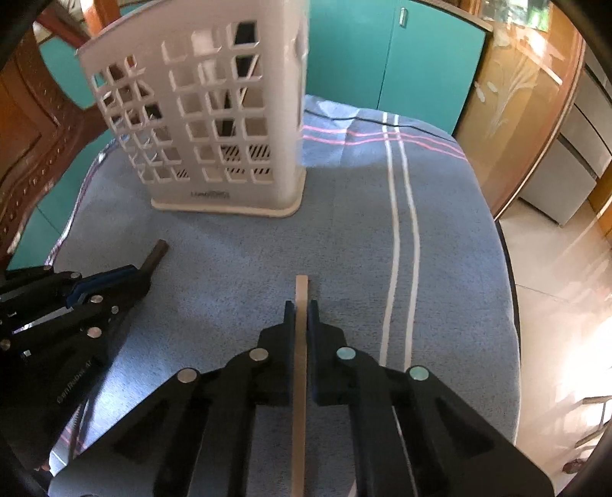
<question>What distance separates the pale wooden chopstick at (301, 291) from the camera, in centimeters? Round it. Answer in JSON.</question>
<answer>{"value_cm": 13}</answer>
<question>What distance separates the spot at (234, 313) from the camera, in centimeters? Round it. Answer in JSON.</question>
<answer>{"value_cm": 13}</answer>
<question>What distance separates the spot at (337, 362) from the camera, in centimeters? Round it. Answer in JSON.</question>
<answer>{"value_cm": 7}</answer>
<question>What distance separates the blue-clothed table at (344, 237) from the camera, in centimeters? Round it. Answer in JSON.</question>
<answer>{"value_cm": 16}</answer>
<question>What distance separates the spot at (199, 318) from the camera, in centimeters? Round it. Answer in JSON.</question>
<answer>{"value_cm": 13}</answer>
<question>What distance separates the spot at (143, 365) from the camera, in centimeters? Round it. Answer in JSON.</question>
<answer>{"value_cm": 11}</answer>
